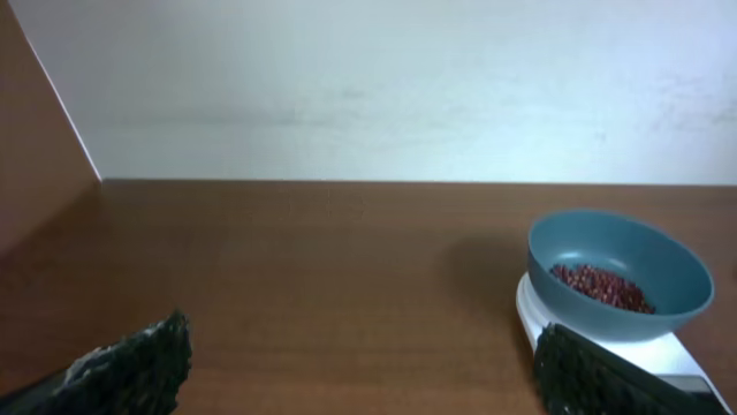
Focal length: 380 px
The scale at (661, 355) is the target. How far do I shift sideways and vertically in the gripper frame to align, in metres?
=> right by 0.301; down by 0.231
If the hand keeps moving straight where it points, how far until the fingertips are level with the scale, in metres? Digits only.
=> 0.205
